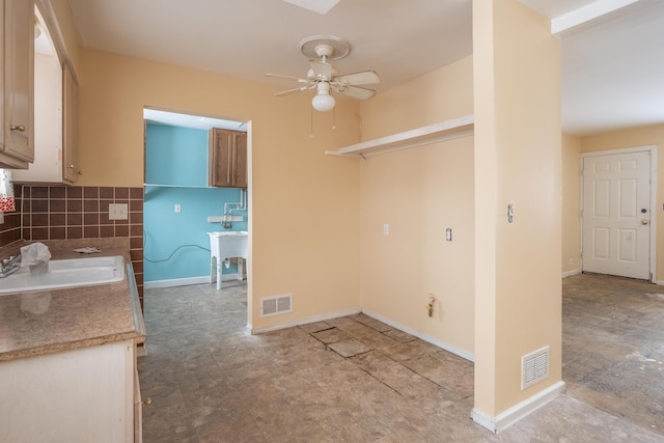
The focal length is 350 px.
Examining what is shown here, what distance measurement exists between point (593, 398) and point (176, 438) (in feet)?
8.31

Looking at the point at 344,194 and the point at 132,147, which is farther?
the point at 344,194

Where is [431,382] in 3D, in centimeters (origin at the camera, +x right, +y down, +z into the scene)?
(70, 114, 247)

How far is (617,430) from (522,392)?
0.49 meters

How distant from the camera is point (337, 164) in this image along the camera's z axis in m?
3.87

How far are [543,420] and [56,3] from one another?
11.3 feet

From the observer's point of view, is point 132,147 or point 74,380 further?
point 132,147

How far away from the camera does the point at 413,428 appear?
6.40 ft

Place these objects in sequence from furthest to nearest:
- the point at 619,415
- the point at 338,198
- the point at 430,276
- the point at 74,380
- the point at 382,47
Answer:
1. the point at 338,198
2. the point at 430,276
3. the point at 382,47
4. the point at 619,415
5. the point at 74,380

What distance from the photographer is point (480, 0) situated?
1917 mm

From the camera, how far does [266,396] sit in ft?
7.50

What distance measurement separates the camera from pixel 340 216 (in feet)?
12.9

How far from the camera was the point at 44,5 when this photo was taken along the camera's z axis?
160 centimetres

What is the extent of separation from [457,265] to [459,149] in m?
0.96

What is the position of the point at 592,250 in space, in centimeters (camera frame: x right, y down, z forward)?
(453, 50, 605)

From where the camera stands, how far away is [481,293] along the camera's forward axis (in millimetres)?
1962

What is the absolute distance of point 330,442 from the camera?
185cm

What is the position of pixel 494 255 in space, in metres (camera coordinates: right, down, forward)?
(0.88, 0.19, 1.89)

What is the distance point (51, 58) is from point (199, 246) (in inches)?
147

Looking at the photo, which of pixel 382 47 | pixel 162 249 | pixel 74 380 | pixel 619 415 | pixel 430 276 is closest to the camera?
pixel 74 380

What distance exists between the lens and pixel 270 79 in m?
3.36

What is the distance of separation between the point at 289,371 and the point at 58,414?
72.4 inches

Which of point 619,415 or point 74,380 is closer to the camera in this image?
point 74,380
